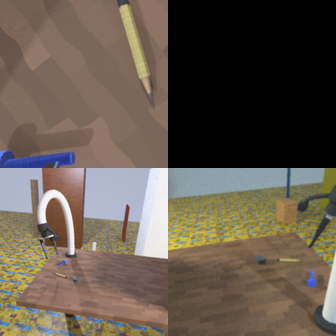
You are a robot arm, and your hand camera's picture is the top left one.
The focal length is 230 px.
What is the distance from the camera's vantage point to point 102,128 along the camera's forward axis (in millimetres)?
228

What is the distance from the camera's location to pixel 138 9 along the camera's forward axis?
22.1 cm

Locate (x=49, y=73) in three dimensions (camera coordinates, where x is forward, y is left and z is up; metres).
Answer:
(0.241, 0.033, 0.010)

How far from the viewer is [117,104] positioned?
225 millimetres

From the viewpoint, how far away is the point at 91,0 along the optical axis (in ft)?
0.762

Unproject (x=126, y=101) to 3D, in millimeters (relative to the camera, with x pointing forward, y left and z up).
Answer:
(223, -41, -17)

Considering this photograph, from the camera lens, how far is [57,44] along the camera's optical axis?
24.0 centimetres

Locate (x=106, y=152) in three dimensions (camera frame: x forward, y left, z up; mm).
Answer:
(226, -22, -67)

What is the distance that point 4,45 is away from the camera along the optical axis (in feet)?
0.828

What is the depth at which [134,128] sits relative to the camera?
220 millimetres

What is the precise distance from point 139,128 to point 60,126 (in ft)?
0.255

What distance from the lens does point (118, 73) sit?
0.738 ft

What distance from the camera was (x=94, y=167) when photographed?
229 mm
